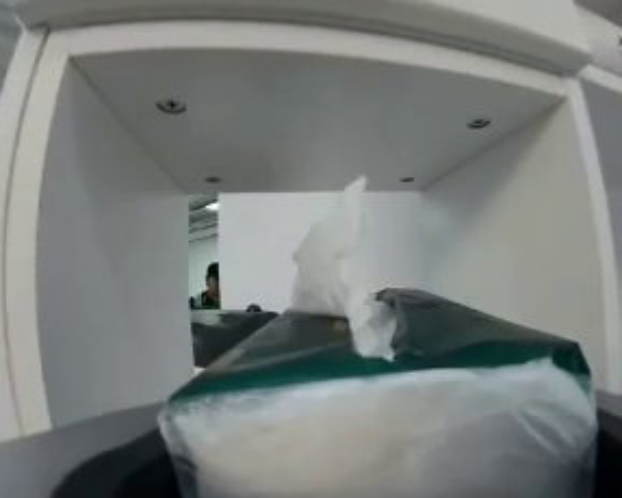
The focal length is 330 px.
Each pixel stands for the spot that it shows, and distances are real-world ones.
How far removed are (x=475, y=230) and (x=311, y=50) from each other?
0.198 m

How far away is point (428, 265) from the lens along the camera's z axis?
0.346 m

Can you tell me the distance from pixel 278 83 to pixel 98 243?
4.44 inches

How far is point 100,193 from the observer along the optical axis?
15.1 centimetres

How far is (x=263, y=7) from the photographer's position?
11.7cm

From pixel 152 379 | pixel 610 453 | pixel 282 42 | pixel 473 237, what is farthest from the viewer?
pixel 473 237

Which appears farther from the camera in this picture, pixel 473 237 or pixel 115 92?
pixel 473 237

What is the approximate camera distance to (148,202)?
0.713ft

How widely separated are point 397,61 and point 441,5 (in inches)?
1.28

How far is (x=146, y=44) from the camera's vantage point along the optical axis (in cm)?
11.5

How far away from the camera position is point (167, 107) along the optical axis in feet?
0.528

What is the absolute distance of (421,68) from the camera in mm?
132

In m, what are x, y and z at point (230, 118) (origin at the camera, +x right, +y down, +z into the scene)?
(-0.047, -0.073, 0.179)

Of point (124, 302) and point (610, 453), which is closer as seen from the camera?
point (610, 453)

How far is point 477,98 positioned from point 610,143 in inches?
8.36

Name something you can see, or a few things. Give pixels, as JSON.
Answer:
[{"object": "pack", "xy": [380, 479]}]

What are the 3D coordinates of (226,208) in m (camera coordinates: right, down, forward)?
(-0.331, -0.154, 1.286)

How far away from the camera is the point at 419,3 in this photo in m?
0.114
